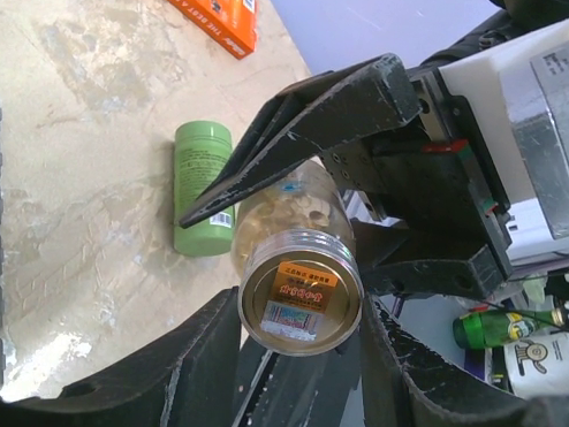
Operator: Depth of point x=76, y=222 from the viewer? A rough figure will do.
Robot: 32 centimeters from the camera.
Operator: How far does the camera sit from point x=174, y=236? A rough figure will do.
Robot: Close to 37 centimeters.
Operator: What's the z-distance of point x=36, y=260 from the camera? A rough figure will do.
Robot: It's roughly 29 centimeters from the lens.
Operator: How far away from the viewer does point x=247, y=393 sit? A rough figure will do.
Robot: Somewhere near 39 centimeters.
Operator: Kindly provide the distance between point x=90, y=216 and point x=247, y=393. A rough figure will do.
Robot: roughly 20 centimeters
Operator: What's the camera's distance to point x=90, y=216? A rough figure will do.
Robot: Point x=90, y=216 sits about 33 centimeters away.
